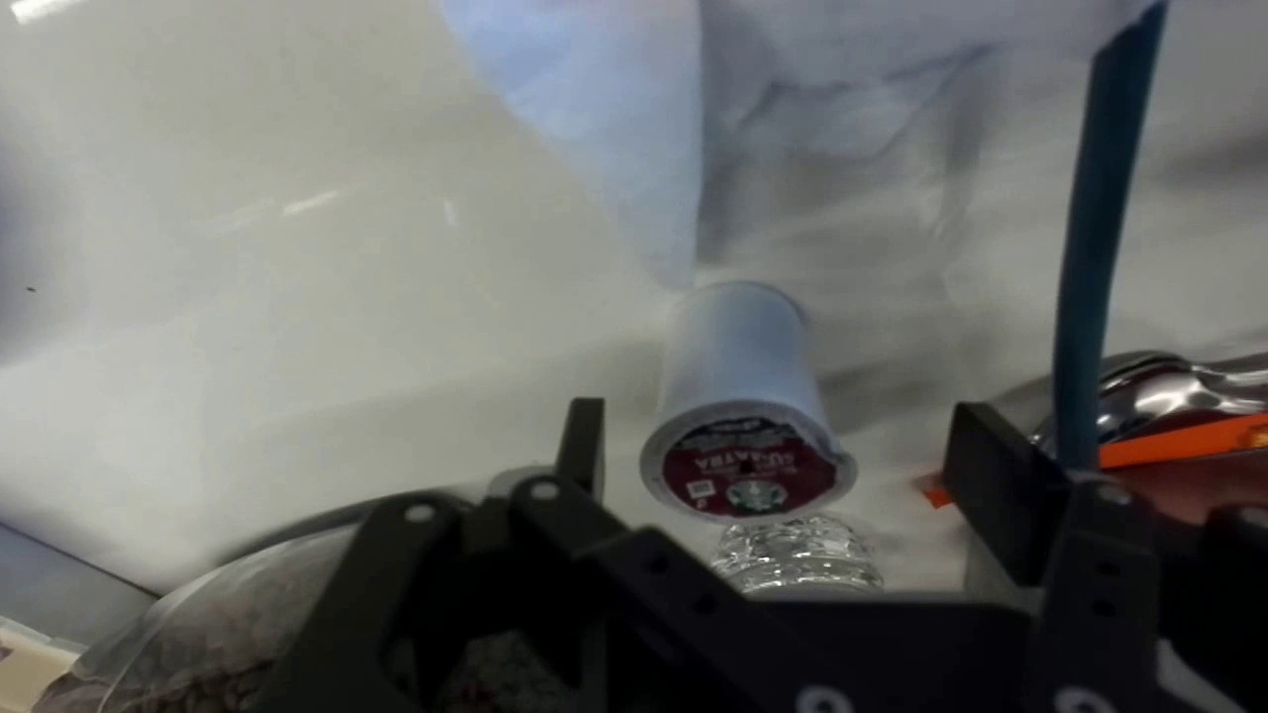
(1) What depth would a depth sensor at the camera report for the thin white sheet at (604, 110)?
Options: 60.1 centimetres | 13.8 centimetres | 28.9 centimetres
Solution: 13.8 centimetres
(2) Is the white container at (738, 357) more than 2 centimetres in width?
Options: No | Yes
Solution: Yes
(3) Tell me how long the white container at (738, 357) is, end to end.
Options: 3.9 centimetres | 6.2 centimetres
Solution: 6.2 centimetres
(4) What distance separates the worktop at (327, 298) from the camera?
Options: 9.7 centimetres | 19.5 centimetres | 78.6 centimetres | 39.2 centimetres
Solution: 19.5 centimetres
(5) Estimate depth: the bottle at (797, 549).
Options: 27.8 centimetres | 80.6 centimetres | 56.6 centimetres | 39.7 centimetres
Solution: 27.8 centimetres
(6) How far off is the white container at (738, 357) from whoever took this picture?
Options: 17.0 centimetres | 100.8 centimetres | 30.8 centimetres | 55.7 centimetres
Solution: 17.0 centimetres
